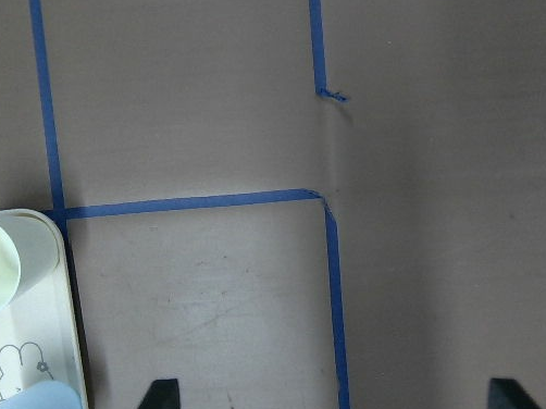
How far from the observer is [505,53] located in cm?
42.4

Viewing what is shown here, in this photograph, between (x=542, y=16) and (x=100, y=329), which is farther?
(x=100, y=329)

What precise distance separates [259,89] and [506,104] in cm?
21.5

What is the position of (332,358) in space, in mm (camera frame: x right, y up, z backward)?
(54, -140, -456)

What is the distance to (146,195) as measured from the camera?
0.455 meters

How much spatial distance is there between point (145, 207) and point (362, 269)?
0.202 m

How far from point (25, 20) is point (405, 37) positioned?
0.328 meters

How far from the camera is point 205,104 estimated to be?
0.445 metres

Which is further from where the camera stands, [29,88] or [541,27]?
[29,88]

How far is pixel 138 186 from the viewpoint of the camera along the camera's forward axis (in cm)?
45.5

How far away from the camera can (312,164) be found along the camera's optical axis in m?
0.443

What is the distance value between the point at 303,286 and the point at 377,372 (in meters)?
0.104

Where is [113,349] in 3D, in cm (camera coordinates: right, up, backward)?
(-14.6, -13.3, -47.0)

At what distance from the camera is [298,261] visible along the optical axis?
0.451 meters

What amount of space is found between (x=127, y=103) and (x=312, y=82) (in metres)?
0.163

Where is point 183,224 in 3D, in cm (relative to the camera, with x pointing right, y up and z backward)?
(-8.0, -1.8, -45.5)

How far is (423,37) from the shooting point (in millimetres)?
428

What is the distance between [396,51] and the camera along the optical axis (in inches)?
16.93

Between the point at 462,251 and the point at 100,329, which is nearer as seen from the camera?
the point at 462,251

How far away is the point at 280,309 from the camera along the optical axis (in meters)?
0.456

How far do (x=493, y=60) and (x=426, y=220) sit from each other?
14.9 cm
